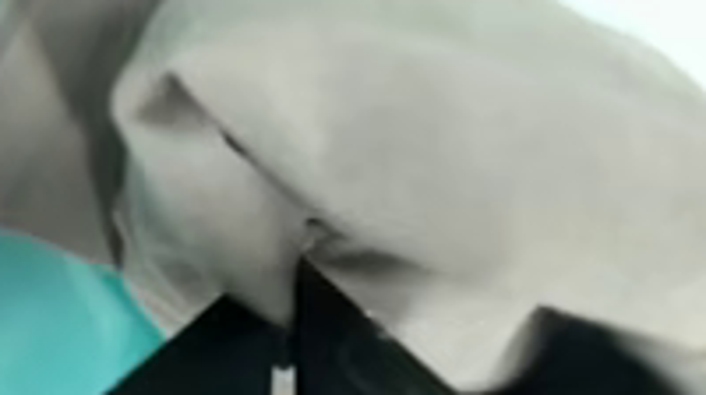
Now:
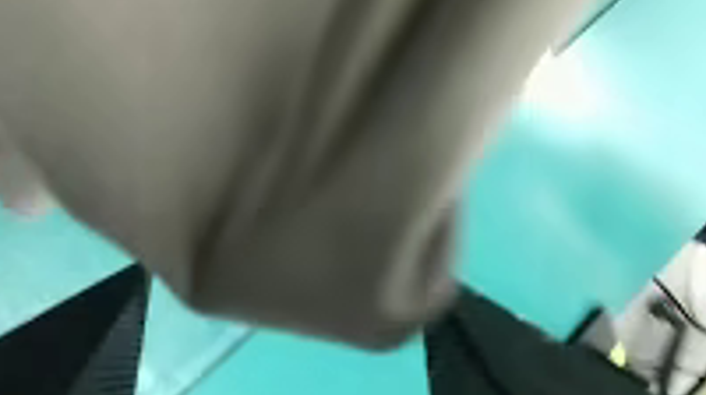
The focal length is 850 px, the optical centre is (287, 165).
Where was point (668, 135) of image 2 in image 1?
out of view
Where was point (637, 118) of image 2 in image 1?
out of view
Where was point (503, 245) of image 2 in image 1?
out of view
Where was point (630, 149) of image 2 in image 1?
out of view
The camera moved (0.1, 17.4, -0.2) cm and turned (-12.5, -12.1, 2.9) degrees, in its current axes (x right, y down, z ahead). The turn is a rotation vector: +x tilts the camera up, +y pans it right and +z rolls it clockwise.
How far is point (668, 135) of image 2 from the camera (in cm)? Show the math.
Match in image 1: out of view, so can't triangulate
Estimated depth ≈ 43.5 cm
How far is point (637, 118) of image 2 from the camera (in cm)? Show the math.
Match in image 1: out of view, so can't triangulate
Estimated depth ≈ 41.6 cm
